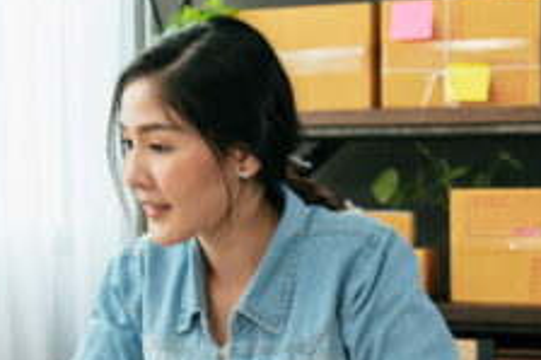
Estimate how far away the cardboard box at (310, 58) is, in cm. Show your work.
Edges: (237, 14), (375, 14)
Actual span ≈ 30.7 cm
Span in the image = 375 − 237 = 138 px
Focal length ≈ 1210 px
Distance from the camera = focal length × actual span / span in the image = 1210 × 30.7 / 138 = 269.2 cm
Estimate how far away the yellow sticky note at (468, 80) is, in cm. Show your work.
Edges: (445, 80), (491, 80)
Actual span ≈ 9.8 cm
Span in the image = 491 − 445 = 46 px
Distance from the camera = focal length × actual span / span in the image = 1210 × 9.8 / 46 = 257.8 cm
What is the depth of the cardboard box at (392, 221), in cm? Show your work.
Edges: (362, 210), (413, 244)
Actual span ≈ 13.5 cm
Span in the image = √((413 − 362)² + (244 − 210)²) = 61 px
Distance from the camera = focal length × actual span / span in the image = 1210 × 13.5 / 61 = 267.8 cm
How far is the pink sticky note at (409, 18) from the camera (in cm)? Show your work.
Edges: (389, 19), (433, 19)
Actual span ≈ 9.4 cm
Span in the image = 433 − 389 = 44 px
Distance from the camera = focal length × actual span / span in the image = 1210 × 9.4 / 44 = 258.5 cm
